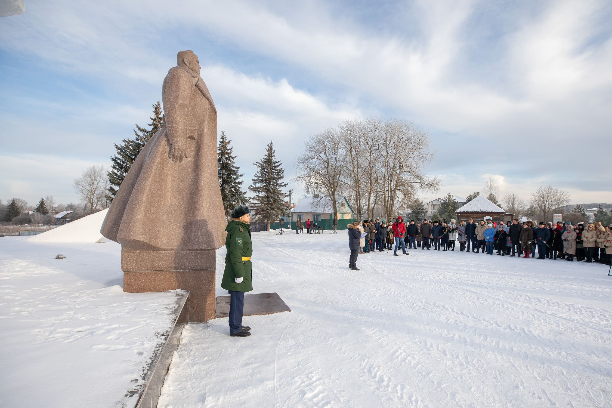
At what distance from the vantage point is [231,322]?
4098mm

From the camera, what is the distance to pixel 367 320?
15.9 ft

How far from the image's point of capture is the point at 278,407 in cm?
260

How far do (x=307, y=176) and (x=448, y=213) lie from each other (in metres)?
22.6

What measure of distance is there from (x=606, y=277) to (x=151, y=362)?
11.8m

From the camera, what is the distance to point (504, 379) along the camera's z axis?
3.15m

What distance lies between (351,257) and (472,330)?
548 centimetres

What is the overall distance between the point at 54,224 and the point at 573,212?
7204 cm

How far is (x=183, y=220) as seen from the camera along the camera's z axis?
4688mm

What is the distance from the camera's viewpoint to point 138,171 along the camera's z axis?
4816 millimetres

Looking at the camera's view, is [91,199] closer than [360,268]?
No

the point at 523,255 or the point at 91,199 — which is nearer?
the point at 523,255

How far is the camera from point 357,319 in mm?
4883

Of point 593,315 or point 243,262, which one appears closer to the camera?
point 243,262

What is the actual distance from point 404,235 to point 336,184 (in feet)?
77.0

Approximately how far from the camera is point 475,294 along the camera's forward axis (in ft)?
21.8

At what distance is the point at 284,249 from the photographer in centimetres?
1575

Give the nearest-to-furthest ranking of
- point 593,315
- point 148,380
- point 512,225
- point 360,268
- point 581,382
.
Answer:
1. point 148,380
2. point 581,382
3. point 593,315
4. point 360,268
5. point 512,225

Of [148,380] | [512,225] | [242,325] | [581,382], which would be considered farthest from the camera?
[512,225]

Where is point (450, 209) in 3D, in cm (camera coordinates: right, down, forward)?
(2180, 76, 4731)

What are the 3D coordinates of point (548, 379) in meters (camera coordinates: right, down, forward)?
(2.46, 1.77, 3.18)

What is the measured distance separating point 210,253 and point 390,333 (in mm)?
2828

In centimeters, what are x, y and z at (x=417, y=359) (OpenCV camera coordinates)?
(126, 175, 354)
